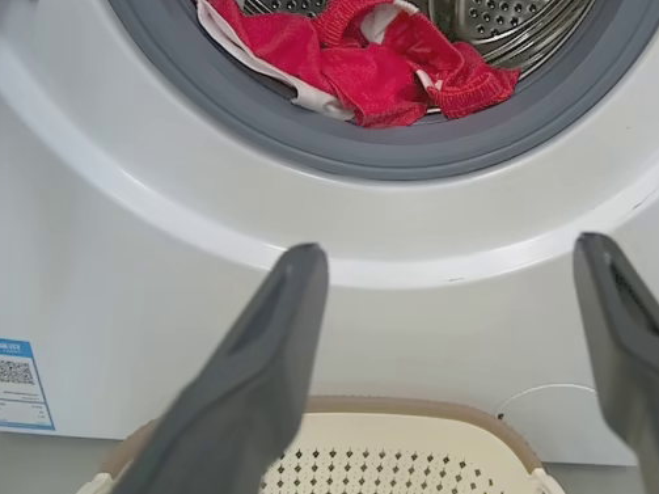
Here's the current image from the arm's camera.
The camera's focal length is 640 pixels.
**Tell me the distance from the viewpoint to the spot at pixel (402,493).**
51.1 cm

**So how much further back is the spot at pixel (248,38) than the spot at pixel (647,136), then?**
5.7 cm

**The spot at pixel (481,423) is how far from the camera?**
45.8 cm

